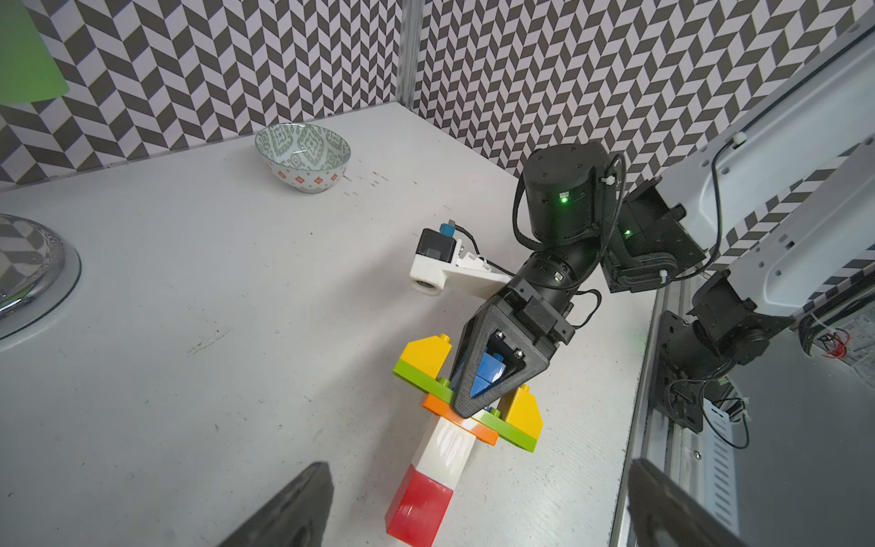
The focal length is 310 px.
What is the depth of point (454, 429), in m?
0.221
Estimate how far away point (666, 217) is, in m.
0.242
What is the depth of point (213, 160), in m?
0.436
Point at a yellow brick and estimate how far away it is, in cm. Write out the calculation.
Location: (426, 352)
Opposite edges: (417, 368), (436, 336)
Span in pixels = √((436 - 417)² + (368 - 336)²) = 37 px
Real span ≈ 2.7 cm
Depth = focal length × real span / span in pixels = 310 × 2.7 / 37 = 22.6 cm
